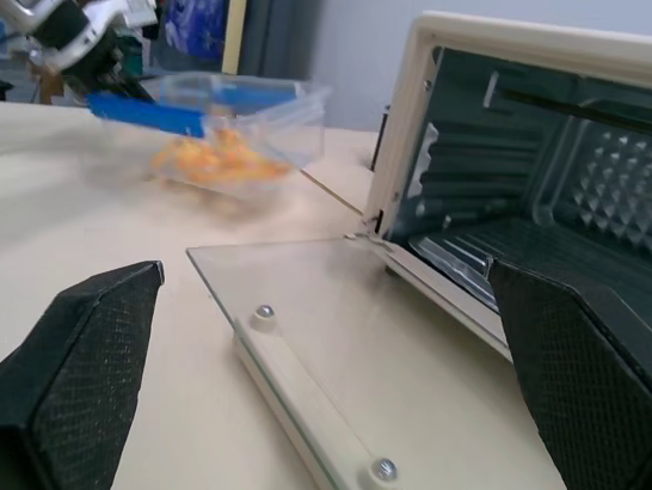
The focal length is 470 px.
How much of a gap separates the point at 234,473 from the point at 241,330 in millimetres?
75

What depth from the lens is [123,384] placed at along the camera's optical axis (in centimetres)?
7.8

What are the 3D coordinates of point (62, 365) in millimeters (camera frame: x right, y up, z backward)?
(-35, -16, -60)

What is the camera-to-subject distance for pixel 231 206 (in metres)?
0.453

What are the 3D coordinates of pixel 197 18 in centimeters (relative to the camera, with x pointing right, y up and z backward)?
(-28.5, 50.3, -102.9)

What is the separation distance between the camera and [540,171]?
0.436 meters

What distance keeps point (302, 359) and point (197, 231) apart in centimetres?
18.0

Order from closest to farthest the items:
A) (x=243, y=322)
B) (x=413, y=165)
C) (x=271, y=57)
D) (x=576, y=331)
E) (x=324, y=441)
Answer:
(x=576, y=331), (x=324, y=441), (x=243, y=322), (x=413, y=165), (x=271, y=57)

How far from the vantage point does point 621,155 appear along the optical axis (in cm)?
39.7

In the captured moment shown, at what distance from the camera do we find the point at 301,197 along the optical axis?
504mm

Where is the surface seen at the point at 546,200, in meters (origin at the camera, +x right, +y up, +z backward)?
(0.204, 0.042, -0.444)

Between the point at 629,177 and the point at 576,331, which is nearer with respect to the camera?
the point at 576,331

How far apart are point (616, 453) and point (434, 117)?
0.976ft

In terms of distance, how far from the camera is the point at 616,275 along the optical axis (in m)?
0.381

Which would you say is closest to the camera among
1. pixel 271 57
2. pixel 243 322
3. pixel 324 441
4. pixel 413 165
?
pixel 324 441

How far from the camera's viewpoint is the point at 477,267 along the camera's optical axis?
0.338 metres

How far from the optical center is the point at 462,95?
1.110ft

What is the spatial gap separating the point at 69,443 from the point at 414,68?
311 mm

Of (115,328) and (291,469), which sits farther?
(291,469)

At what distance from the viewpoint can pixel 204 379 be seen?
238mm

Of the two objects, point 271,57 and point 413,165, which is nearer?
point 413,165

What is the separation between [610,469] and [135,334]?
7.8 centimetres

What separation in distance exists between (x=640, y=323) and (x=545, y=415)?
23 millimetres
